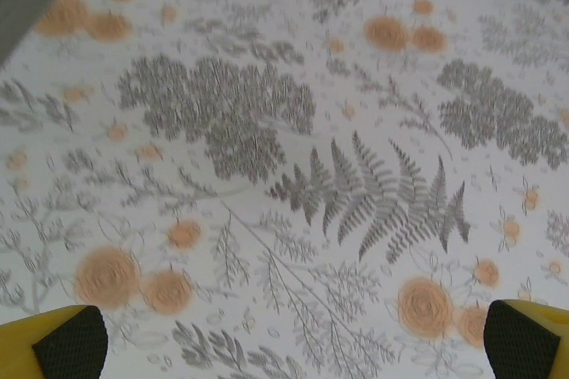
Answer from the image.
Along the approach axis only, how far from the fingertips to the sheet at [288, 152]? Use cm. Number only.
21.0
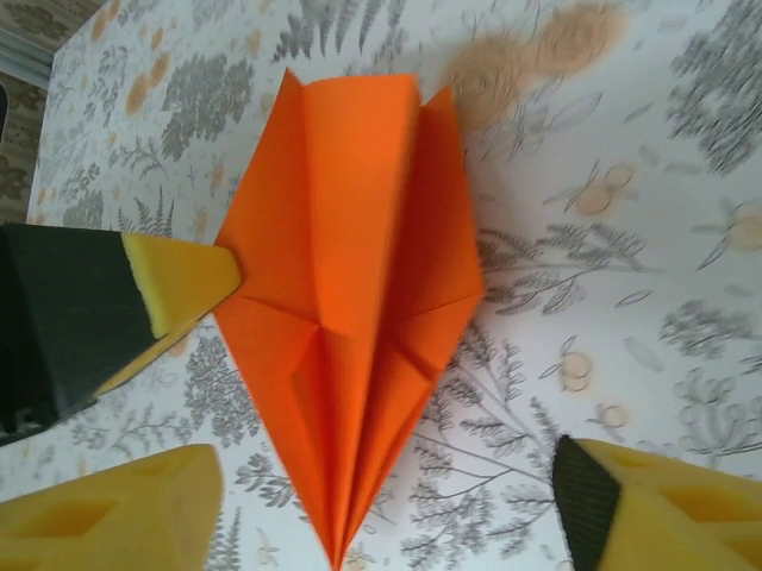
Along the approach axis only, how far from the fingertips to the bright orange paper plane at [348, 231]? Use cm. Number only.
9.0
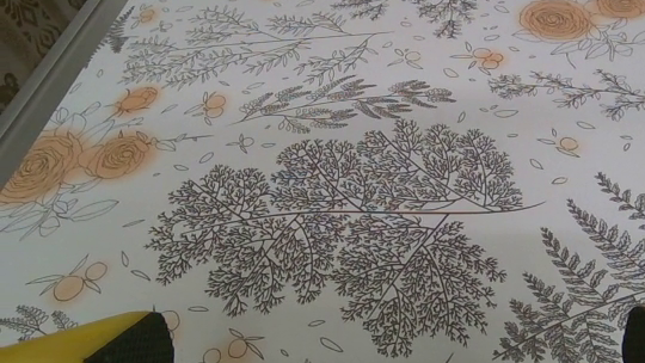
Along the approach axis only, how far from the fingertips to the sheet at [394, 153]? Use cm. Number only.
12.3
